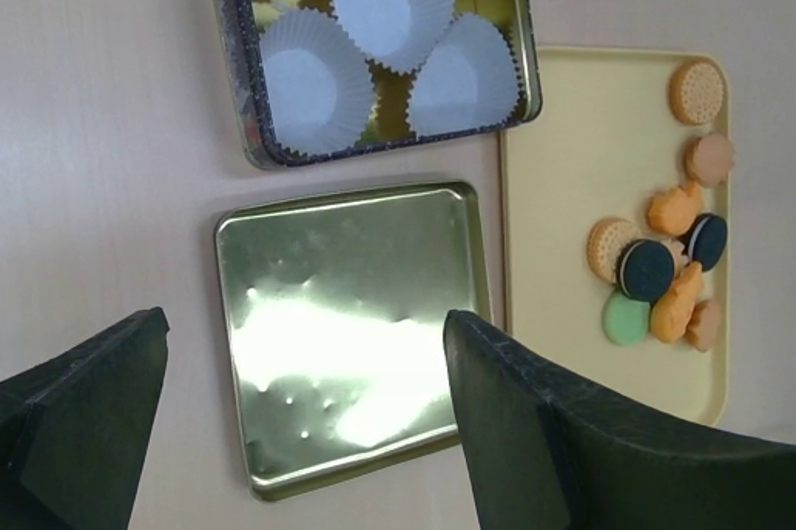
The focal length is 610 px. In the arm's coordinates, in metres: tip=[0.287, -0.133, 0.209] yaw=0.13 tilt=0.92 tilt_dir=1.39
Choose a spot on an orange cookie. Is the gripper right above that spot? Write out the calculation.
Orange cookie: at (696, 83)
Where the gripper would land: (182, 274)
Gap right in the image ≈ 0.385 m
Gap up in the image ≈ 0.137 m
Image right, in the arm's axes = (cos(yaw), sin(yaw)) = (cos(0.13), sin(0.13)) = (0.992, 0.130)
Image up, in the arm's axes = (-sin(yaw), cos(yaw)) = (-0.130, 0.992)
Move = gap right * image right + gap up * image up = 0.385 * (0.992, 0.130) + 0.137 * (-0.130, 0.992) = (0.364, 0.186) m
New position = tip + move = (0.287, -0.133) + (0.364, 0.186) = (0.651, 0.053) m
Distance to move = sqrt(0.364^2 + 0.186^2) = 0.409 m
Lined up (within 0.02 m)? 0.409 >= 0.02, so no
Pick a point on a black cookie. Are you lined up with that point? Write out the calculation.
Black cookie: at (644, 273)
Where the gripper would land: (182, 274)
Gap right in the image ≈ 0.322 m
Gap up in the image ≈ -0.007 m
Image right, in the arm's axes = (cos(yaw), sin(yaw)) = (cos(0.13), sin(0.13)) = (0.992, 0.130)
Image up, in the arm's axes = (-sin(yaw), cos(yaw)) = (-0.130, 0.992)
Move = gap right * image right + gap up * image up = 0.322 * (0.992, 0.130) + (-0.007) * (-0.130, 0.992) = (0.320, 0.035) m
New position = tip + move = (0.287, -0.133) + (0.320, 0.035) = (0.607, -0.098) m
Distance to move = sqrt(0.320^2 + 0.035^2) = 0.322 m
Lined up (within 0.02 m)? 0.322 >= 0.02, so no
